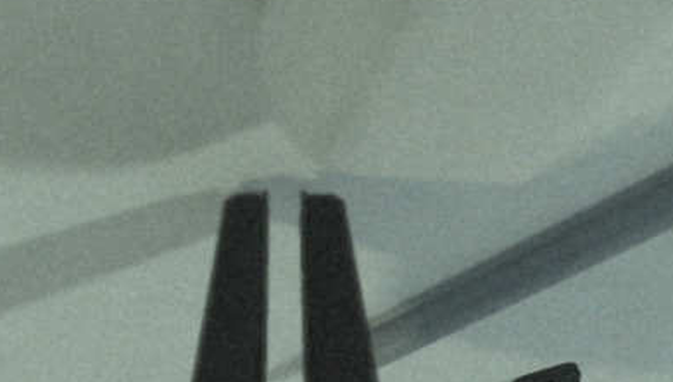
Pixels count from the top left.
I'd like the distance from the camera to the spot at pixel (615, 173). A rough figure will do.

about 0.13 m

What distance is the spot at pixel (385, 232) from the camera at? A rough figure will do.

about 0.13 m

What's the distance between the spot at pixel (563, 305) and the spot at pixel (663, 194)? A rough figure will do.

about 0.05 m

The pen at (613, 234) from the spot at pixel (166, 355), distance? A rough figure will do.

about 0.09 m

